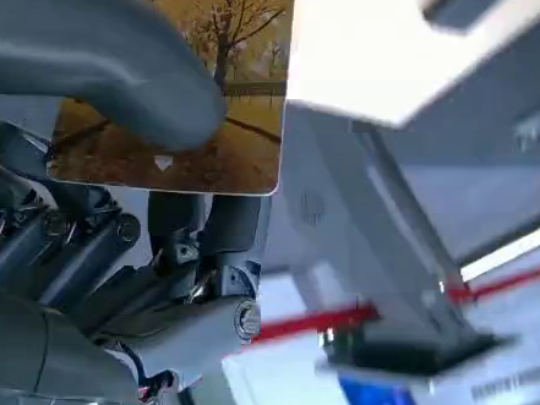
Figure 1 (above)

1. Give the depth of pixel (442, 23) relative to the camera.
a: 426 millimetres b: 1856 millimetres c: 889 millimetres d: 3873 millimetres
a
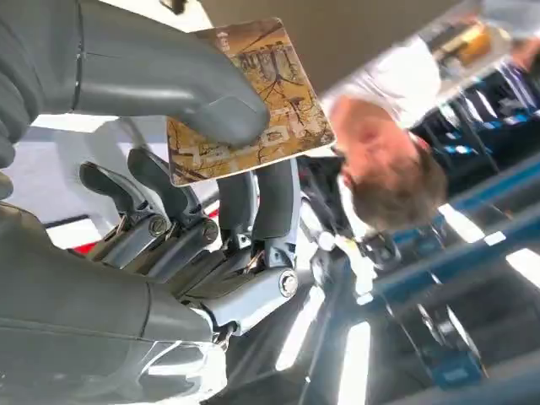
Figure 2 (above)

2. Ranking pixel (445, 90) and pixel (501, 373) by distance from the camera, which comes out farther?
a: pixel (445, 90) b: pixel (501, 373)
a
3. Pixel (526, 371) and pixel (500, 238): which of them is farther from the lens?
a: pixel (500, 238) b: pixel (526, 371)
a
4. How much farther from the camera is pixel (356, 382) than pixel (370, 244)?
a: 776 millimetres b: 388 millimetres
a
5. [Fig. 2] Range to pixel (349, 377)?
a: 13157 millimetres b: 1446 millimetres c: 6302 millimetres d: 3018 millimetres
d
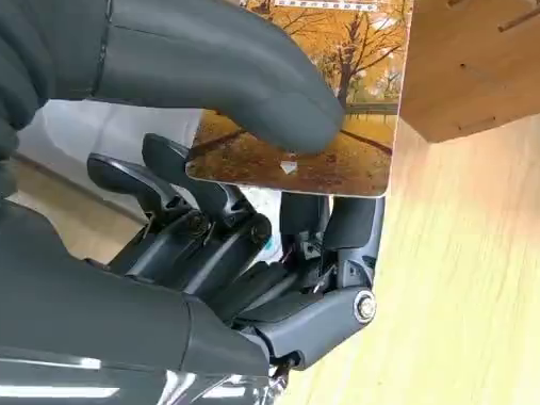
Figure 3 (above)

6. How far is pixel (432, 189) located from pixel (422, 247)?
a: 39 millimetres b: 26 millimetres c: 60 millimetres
a
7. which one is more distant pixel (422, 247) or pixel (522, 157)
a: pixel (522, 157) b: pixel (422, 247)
a
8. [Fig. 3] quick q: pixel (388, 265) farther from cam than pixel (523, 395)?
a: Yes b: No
b
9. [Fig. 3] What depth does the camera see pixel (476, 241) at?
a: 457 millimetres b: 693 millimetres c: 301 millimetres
c
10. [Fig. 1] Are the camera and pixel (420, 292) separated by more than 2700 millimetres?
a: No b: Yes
a
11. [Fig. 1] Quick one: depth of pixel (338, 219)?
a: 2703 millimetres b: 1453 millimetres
b
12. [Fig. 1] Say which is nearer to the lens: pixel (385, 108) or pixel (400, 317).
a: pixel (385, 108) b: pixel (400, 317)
a
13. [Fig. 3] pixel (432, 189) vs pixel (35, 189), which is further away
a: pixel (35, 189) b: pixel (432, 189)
b
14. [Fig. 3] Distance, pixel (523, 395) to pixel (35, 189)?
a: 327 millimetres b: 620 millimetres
a
